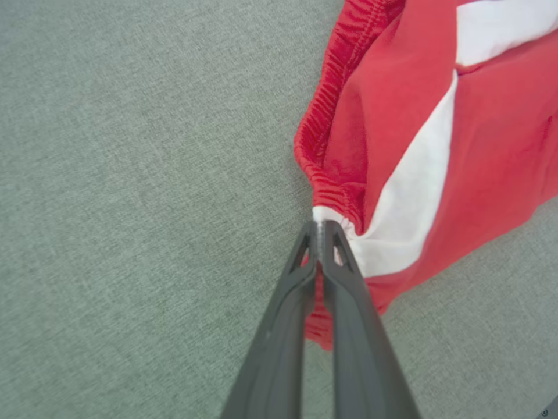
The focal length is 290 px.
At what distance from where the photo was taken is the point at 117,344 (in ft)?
0.42

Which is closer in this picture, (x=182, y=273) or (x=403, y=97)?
(x=403, y=97)

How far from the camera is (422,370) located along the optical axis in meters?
0.13

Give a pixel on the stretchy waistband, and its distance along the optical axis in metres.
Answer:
[321, 128], 0.142 metres

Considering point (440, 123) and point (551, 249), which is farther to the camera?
point (551, 249)

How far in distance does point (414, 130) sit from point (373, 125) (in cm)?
1.6

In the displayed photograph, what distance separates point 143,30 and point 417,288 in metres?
0.21

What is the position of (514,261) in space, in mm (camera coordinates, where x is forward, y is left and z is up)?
(138, -129, -28)

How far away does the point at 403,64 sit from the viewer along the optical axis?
0.11 m

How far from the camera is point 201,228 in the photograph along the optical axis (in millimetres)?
138

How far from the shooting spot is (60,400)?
0.12 m

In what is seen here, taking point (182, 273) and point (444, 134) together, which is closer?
point (444, 134)

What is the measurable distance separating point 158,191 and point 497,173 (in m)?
0.17

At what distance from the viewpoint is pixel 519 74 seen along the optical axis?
0.414 ft

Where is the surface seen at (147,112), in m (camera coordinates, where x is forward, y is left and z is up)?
(0.155, 0.067, 0.050)

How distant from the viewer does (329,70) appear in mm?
150

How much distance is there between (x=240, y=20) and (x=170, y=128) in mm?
79

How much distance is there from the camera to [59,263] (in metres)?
0.14
